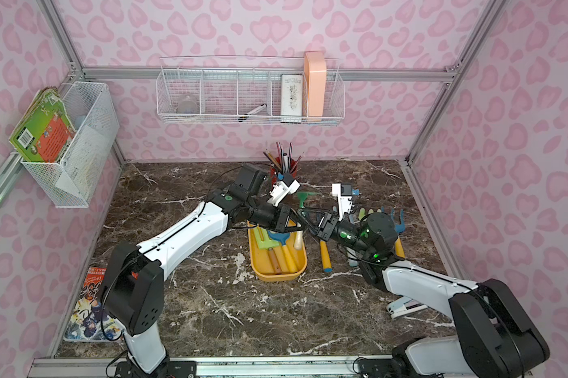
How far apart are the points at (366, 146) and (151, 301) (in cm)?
104.0
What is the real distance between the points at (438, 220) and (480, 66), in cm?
51.8
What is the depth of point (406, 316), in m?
0.839
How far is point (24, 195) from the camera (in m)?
0.771
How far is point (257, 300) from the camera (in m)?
0.878
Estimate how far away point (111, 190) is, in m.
1.206
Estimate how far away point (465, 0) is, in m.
0.834
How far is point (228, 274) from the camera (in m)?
0.925
